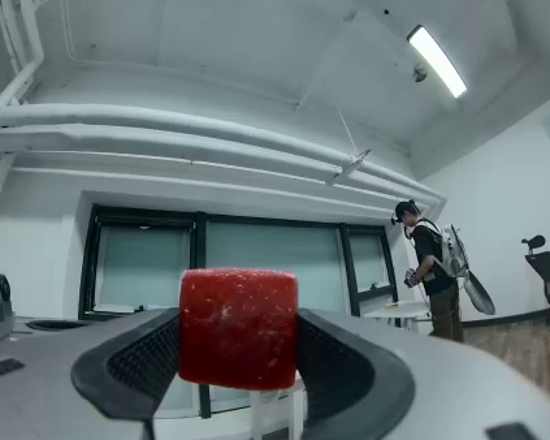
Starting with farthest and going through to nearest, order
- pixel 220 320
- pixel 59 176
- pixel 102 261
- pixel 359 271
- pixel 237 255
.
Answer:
1. pixel 359 271
2. pixel 237 255
3. pixel 102 261
4. pixel 59 176
5. pixel 220 320

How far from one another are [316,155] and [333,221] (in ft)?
3.777

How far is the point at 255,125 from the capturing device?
188.3cm

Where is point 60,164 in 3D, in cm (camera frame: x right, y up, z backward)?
(-154.5, 41.0, -88.7)

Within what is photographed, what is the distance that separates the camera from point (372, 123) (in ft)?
9.572

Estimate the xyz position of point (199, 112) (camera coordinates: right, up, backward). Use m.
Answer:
(-0.680, 1.023, -1.615)

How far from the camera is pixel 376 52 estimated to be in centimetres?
182.2

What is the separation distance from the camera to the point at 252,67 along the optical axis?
1832mm

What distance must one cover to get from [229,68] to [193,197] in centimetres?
156.6

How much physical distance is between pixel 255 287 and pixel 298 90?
2698mm

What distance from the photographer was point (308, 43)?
1675 mm

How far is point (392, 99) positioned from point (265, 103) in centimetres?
193.1

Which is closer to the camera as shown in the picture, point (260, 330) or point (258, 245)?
point (260, 330)

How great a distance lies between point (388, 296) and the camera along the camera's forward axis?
2.650 metres

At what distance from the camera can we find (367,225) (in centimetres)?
274.3

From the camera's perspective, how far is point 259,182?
5.488 feet

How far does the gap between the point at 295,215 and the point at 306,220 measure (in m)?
0.250

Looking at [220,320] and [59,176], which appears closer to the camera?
[220,320]

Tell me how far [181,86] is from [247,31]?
867 mm

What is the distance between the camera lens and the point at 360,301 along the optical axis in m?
2.301

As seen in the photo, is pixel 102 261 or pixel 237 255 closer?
pixel 102 261

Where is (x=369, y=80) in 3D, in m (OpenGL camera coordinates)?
(1.297, 1.765, -2.176)

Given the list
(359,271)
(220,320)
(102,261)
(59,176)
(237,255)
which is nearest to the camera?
(220,320)
